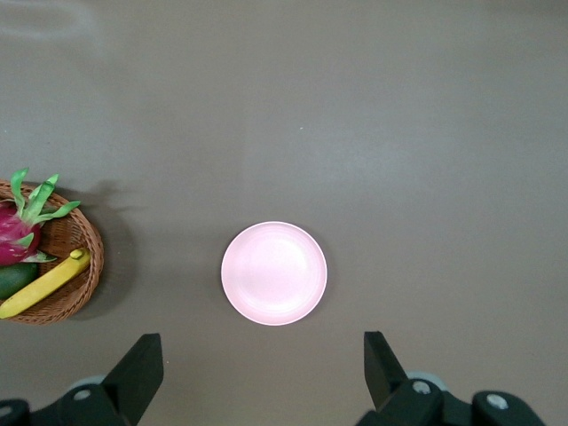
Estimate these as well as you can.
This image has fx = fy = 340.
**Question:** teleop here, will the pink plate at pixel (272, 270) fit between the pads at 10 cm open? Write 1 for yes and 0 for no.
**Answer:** 0

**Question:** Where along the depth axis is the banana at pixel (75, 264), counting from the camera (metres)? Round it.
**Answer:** Around 0.61 m.

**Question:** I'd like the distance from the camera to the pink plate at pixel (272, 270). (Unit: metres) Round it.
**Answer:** 0.65 m, roughly.

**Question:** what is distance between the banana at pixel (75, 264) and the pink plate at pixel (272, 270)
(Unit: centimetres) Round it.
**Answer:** It's about 35 cm.

